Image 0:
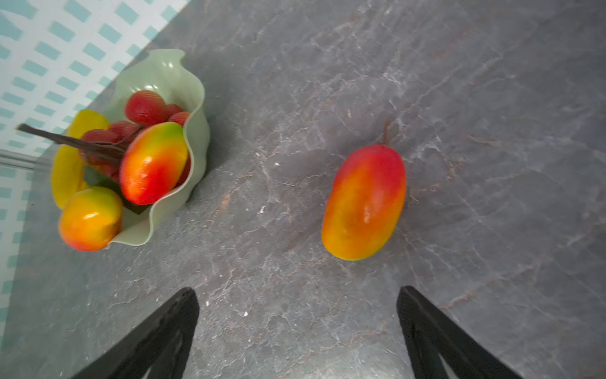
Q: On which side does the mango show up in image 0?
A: left
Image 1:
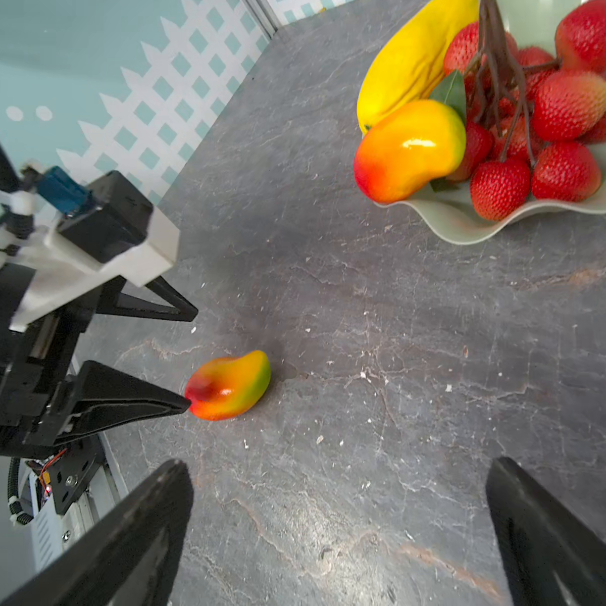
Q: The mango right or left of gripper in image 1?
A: right
